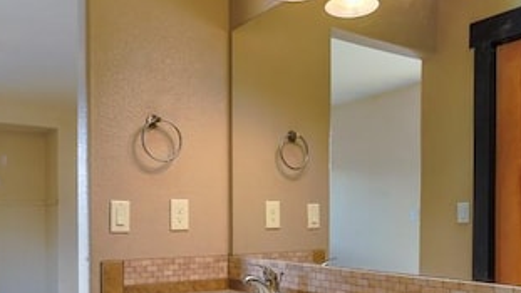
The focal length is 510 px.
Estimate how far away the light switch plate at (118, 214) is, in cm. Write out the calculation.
Edge pixels: (120, 200), (120, 233)
Real span ≈ 11.9 cm
Span in pixels = 233 − 200 = 33 px
Distance from the camera = focal length × real span / span in pixels = 510 × 11.9 / 33 = 183.9 cm
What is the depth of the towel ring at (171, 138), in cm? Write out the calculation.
Edge pixels: (139, 130), (181, 151)
Real span ≈ 17.5 cm
Span in pixels = √((181 − 139)² + (151 − 130)²) = 47 px
Distance from the camera = focal length × real span / span in pixels = 510 × 17.5 / 47 = 189.9 cm
